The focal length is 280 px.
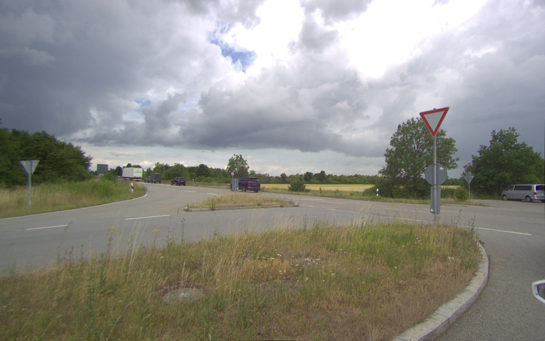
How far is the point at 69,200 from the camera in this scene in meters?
16.1

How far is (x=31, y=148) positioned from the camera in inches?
1140

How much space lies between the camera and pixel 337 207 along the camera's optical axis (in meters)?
14.1

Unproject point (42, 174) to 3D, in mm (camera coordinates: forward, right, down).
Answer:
(28937, -24039, 222)

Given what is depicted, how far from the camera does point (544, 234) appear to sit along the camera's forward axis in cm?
784

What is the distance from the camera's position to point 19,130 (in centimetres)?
2993

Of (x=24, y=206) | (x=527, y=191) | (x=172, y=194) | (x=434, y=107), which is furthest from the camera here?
(x=527, y=191)

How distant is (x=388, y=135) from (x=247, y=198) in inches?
874

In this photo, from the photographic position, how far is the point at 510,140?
37418 millimetres

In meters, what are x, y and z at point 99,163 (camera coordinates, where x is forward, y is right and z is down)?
(59.43, -37.29, -1.93)

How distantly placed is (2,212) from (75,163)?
83.1 feet

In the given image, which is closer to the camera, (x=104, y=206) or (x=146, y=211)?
(x=146, y=211)

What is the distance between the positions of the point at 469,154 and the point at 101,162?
222 ft

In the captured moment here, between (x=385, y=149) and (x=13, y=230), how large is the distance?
3406cm

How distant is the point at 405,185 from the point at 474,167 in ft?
53.2

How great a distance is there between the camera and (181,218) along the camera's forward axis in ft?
31.0

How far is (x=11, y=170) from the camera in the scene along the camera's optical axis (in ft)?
75.9

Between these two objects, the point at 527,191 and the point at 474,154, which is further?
the point at 474,154

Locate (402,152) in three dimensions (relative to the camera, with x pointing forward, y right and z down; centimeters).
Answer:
(2999, 1369, -205)

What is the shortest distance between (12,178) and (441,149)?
39228 millimetres

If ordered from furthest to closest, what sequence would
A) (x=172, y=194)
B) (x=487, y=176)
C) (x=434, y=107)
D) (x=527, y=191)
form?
(x=487, y=176)
(x=527, y=191)
(x=172, y=194)
(x=434, y=107)

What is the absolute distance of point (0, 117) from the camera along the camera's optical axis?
23.6 m

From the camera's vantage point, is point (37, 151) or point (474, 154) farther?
point (474, 154)
